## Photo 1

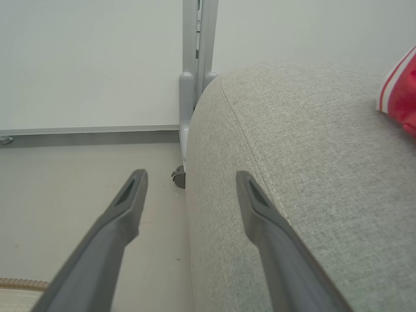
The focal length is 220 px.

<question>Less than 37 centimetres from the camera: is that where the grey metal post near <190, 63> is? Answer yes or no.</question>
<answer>no</answer>
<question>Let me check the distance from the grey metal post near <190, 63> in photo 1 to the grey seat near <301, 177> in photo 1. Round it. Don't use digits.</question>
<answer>forty-nine centimetres</answer>
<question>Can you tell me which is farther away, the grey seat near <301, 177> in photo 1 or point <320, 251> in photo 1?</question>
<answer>the grey seat near <301, 177> in photo 1</answer>
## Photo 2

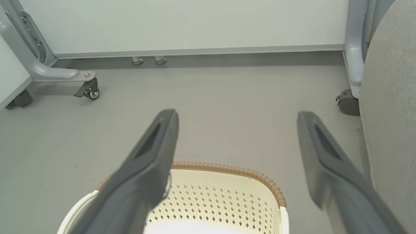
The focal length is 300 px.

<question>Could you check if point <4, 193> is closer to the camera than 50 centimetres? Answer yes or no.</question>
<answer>no</answer>
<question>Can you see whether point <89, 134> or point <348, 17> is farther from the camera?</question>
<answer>point <89, 134></answer>
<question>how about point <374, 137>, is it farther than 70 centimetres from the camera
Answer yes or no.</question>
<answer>no</answer>
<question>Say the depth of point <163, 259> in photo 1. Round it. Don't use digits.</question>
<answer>forty-three centimetres</answer>
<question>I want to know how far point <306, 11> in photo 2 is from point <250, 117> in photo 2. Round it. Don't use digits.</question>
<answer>thirty centimetres</answer>
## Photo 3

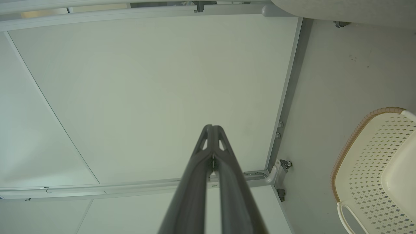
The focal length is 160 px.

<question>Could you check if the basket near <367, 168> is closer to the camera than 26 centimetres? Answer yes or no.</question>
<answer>no</answer>
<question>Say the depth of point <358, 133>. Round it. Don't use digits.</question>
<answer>thirty-five centimetres</answer>
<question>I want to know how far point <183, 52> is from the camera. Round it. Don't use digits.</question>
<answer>sixty-nine centimetres</answer>
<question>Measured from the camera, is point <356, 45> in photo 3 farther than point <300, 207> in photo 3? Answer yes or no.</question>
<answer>no</answer>
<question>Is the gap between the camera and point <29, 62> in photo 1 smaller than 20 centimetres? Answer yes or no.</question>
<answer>no</answer>
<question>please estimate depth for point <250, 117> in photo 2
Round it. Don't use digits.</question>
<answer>seventy-five centimetres</answer>
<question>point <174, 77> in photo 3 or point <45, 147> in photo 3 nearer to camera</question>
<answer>point <174, 77> in photo 3</answer>
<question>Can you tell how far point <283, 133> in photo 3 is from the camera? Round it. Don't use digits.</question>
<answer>ninety-seven centimetres</answer>
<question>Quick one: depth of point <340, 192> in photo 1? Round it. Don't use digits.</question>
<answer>fourteen centimetres</answer>
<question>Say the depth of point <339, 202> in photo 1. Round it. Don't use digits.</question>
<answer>fourteen centimetres</answer>
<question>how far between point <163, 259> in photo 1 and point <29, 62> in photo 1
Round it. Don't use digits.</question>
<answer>fifty-six centimetres</answer>
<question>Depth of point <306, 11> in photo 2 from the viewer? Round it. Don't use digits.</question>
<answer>seventy-three centimetres</answer>
